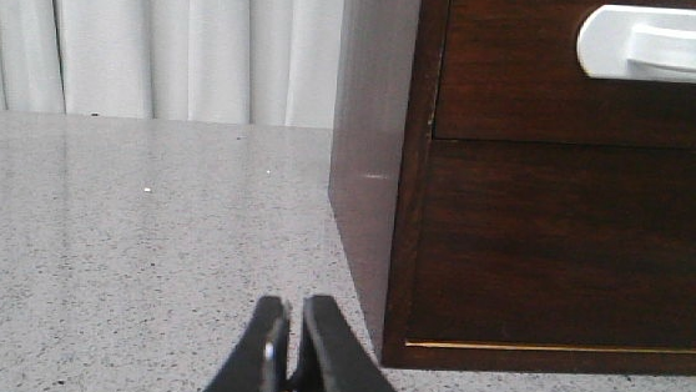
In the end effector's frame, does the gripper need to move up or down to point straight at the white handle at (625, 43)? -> up
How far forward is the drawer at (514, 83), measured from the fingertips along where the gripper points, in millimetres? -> 161
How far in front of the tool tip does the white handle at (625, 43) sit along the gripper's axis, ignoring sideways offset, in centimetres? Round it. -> 16
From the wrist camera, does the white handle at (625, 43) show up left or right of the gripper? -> right
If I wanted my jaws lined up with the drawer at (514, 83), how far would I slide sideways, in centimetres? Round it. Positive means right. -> +10
